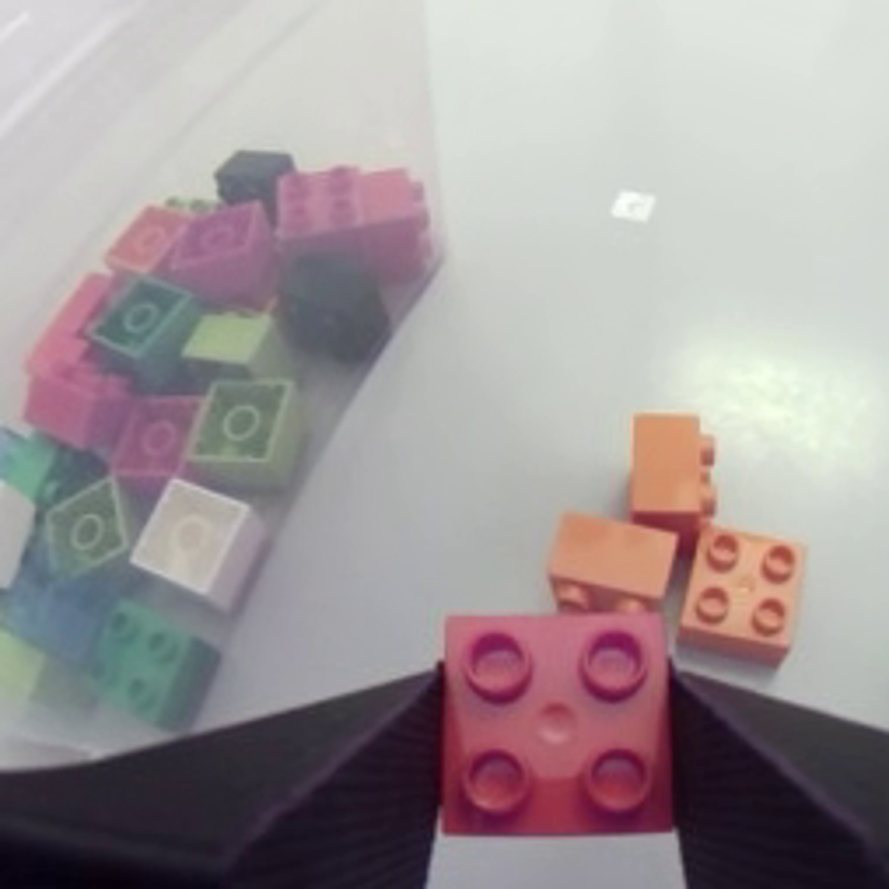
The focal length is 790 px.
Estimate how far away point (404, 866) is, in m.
0.077
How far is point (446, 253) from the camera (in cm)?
30.8
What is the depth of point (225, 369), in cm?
19.2
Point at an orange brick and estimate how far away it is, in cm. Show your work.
Pixel: (740, 607)
Opposite edges: (731, 653), (754, 536)
Size in pixels = √((754 - 731)² + (653 - 536)²) = 119 px
Actual size ≈ 3.3 cm
Distance = focal length · actual size / size in pixels = 790 · 3.3 / 119 = 21.9 cm
